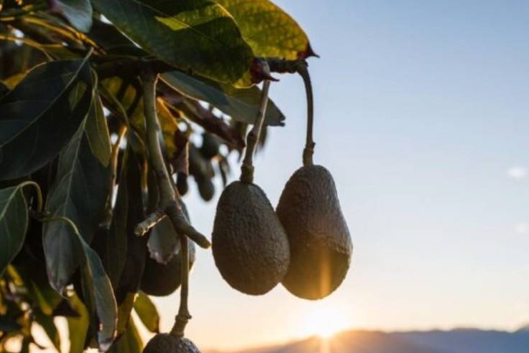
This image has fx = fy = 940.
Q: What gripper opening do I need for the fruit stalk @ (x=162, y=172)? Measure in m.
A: 0.009 m
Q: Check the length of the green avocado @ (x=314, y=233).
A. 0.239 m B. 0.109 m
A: B
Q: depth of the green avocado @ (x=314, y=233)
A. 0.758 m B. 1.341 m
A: A
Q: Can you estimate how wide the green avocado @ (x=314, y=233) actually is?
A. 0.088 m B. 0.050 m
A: B
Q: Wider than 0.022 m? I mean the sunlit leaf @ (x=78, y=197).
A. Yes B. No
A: A
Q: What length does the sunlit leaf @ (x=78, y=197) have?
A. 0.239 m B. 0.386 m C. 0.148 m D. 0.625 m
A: C
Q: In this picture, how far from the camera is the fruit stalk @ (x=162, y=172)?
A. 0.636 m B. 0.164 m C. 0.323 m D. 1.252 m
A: A
